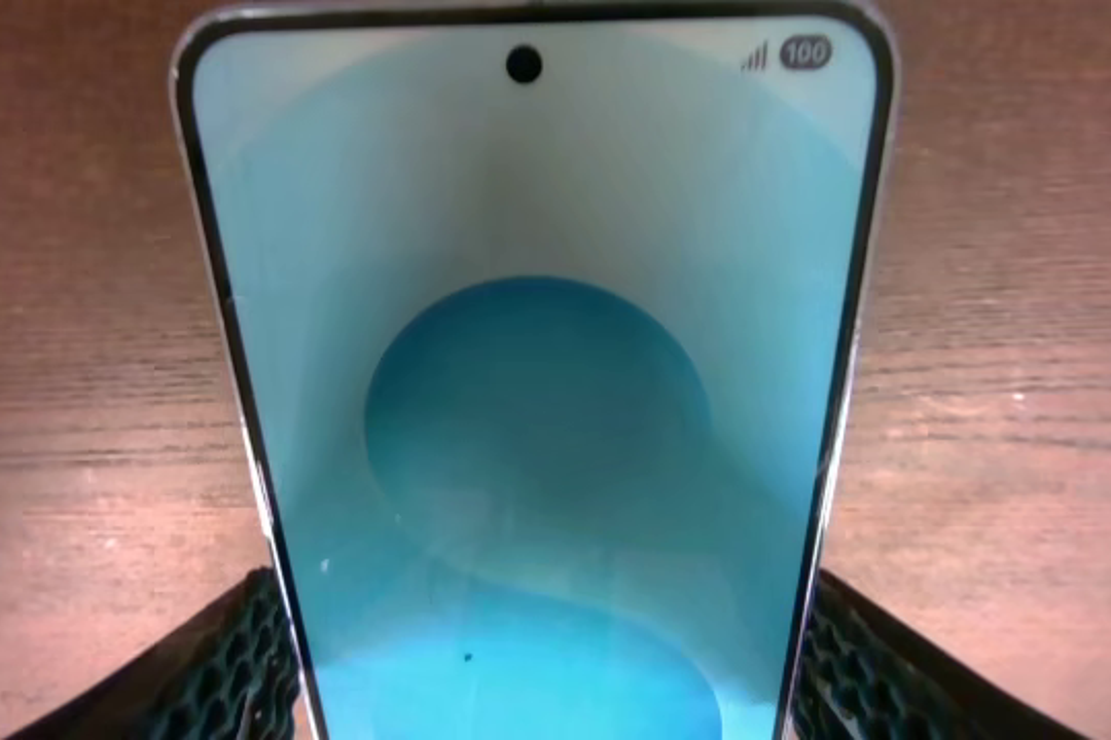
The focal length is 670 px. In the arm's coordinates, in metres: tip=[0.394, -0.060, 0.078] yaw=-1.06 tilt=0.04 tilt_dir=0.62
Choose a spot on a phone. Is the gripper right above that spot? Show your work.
Phone: at (538, 196)
Spot straight below the gripper: (544, 607)
Offset right in the picture: about -0.001 m
Offset up in the picture: about 0.058 m
Picture right, in the arm's axes = (cos(yaw), sin(yaw)) = (cos(-1.06), sin(-1.06)) = (0.489, -0.872)
Picture up, in the arm's axes = (-sin(yaw), cos(yaw)) = (0.872, 0.489)
Move = offset right * picture right + offset up * picture up = -0.001 * (0.489, -0.872) + 0.058 * (0.872, 0.489) = (0.050, 0.029) m
Target = tip + move = (0.394, -0.060) + (0.050, 0.029) = (0.444, -0.031) m
Length of the move = sqrt(0.050^2 + 0.029^2) = 0.058 m
Lined up (within 0.02 m)? 0.058 >= 0.02, so no
